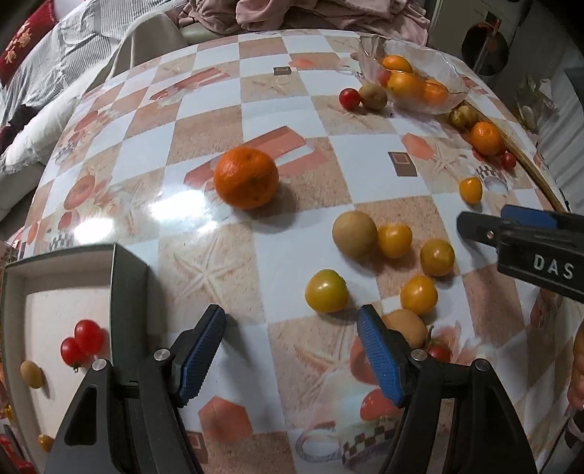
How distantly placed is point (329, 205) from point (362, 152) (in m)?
0.06

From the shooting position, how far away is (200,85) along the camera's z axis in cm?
21.2

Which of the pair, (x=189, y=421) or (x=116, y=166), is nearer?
(x=189, y=421)

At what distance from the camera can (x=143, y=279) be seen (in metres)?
0.12

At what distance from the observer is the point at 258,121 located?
17.9 centimetres

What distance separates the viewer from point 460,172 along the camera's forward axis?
16.2cm

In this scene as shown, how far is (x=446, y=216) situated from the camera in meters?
0.14

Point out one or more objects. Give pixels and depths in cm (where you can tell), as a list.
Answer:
- brown round fruit (355,233): 11.6 cm
- checked table (198,148): 16.8 cm
- box (58,276)
- big orange (246,177): 12.1 cm

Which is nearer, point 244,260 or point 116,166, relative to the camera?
point 244,260

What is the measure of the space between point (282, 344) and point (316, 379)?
26mm

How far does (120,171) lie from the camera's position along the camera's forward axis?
0.16m

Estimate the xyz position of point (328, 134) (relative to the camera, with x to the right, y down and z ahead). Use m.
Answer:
(0.029, -0.082, 0.172)

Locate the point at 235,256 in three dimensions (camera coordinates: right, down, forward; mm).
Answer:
(-33, 11, 133)

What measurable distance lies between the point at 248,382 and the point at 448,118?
11.75 inches

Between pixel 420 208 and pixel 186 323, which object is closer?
pixel 186 323

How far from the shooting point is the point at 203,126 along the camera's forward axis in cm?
17.9

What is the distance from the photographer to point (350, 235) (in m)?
0.12

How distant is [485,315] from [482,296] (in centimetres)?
1.4
